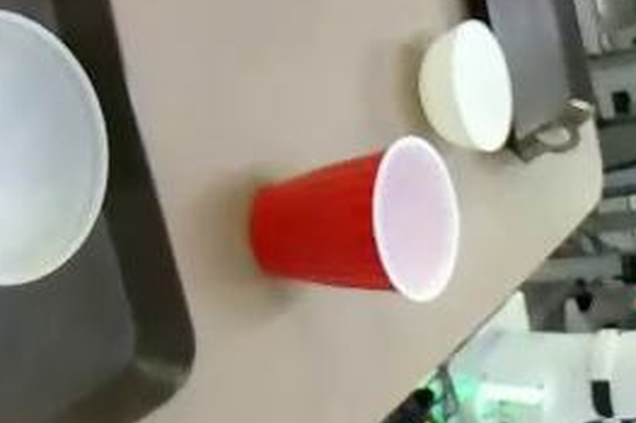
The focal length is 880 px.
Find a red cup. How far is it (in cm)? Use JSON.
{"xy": [363, 223], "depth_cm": 48.7}
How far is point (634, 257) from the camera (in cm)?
268.9
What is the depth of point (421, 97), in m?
0.739
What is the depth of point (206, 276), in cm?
51.3
